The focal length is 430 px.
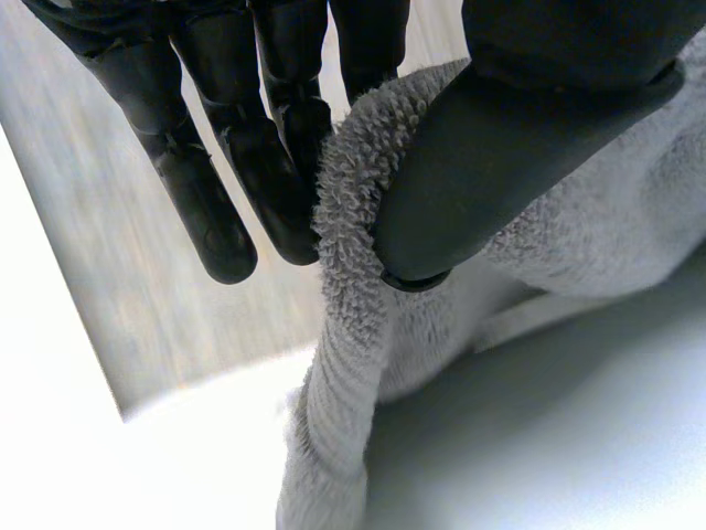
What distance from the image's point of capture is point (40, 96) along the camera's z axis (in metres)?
0.549

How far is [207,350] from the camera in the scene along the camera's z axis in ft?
1.993

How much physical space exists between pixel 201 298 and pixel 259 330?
9.2 cm

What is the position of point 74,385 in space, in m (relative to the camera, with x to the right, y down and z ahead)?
(-0.336, 0.141, 0.515)

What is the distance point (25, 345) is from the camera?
1.530ft

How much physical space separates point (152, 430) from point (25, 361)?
0.157m

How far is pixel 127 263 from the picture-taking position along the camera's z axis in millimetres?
583

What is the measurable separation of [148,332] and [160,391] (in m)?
0.085

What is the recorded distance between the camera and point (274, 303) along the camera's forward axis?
2.001 feet

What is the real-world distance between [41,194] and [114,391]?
0.279 metres

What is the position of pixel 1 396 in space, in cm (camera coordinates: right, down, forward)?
(-34.3, 12.5, 41.7)

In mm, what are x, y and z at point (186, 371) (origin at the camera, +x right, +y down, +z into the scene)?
(-235, 145, 608)

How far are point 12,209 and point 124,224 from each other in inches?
4.73

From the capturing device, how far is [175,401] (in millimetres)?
590

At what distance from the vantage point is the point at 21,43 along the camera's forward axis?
54.0cm

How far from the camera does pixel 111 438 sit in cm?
53.3

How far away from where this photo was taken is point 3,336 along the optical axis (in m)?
0.443

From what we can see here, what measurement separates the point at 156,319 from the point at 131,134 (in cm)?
25.0
